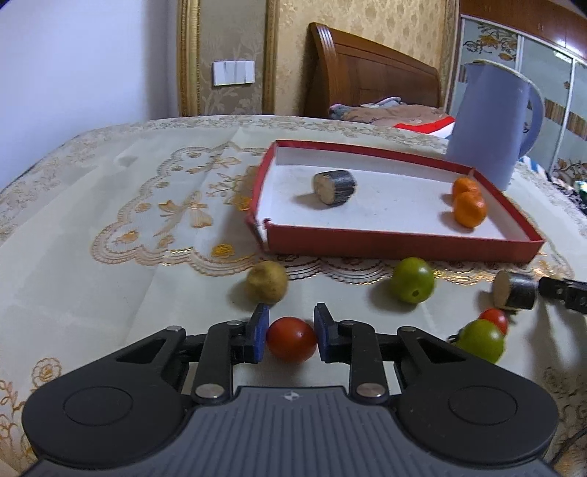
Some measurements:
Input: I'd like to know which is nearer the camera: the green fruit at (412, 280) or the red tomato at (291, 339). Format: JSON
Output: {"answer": "red tomato"}
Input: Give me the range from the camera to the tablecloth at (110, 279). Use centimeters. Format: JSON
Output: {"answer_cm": 18.8}
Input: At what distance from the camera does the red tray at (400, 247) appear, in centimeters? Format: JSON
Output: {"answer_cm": 21.3}
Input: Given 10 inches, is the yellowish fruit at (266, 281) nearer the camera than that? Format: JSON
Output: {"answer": true}
